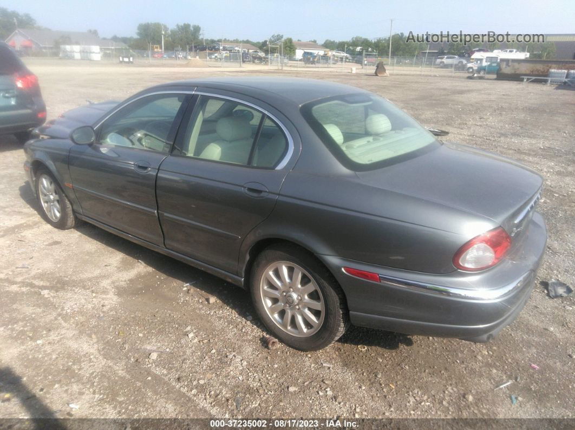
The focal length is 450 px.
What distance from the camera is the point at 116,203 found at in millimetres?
3963

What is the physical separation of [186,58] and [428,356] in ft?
240

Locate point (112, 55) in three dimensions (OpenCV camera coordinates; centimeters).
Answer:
(-2228, -2031, 5691)

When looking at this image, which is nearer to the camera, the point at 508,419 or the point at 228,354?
the point at 508,419

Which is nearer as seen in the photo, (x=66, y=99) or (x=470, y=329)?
(x=470, y=329)

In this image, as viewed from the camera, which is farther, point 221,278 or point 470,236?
point 221,278

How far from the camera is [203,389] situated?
271 cm

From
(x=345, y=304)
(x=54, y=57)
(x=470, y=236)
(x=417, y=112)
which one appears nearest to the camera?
(x=470, y=236)

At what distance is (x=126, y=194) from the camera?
12.5 ft

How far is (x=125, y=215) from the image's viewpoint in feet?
13.0

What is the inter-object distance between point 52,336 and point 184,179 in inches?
57.5

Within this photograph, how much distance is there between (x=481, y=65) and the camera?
4025cm

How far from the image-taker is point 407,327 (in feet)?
8.45

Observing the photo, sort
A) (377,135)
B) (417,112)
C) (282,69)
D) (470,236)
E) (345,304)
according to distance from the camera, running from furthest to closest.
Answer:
1. (282,69)
2. (417,112)
3. (377,135)
4. (345,304)
5. (470,236)

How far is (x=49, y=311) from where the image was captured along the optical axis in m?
3.48

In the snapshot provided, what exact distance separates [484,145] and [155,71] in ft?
97.8

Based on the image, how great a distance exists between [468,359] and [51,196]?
14.4ft

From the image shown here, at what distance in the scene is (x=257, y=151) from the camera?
10.1 ft

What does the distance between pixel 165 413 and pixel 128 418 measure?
0.20 metres

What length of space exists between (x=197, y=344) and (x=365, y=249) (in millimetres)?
1408

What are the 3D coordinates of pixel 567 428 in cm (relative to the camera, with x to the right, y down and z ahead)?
(151, 115, 240)

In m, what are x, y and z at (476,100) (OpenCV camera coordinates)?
(7.20, -4.36, 17.03)

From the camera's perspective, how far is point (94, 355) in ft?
9.84
